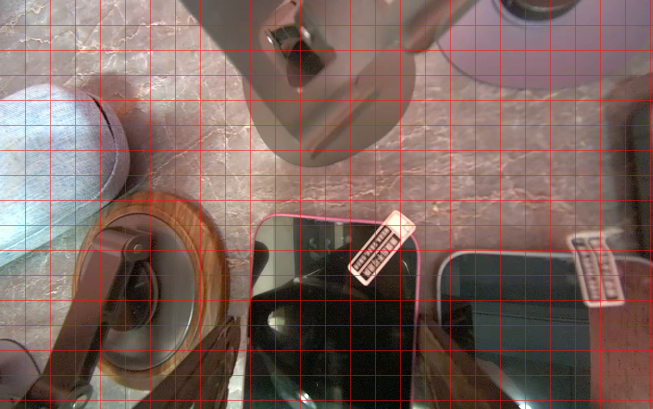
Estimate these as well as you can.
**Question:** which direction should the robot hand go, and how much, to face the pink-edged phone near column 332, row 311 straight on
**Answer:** 5mm right, 2mm up

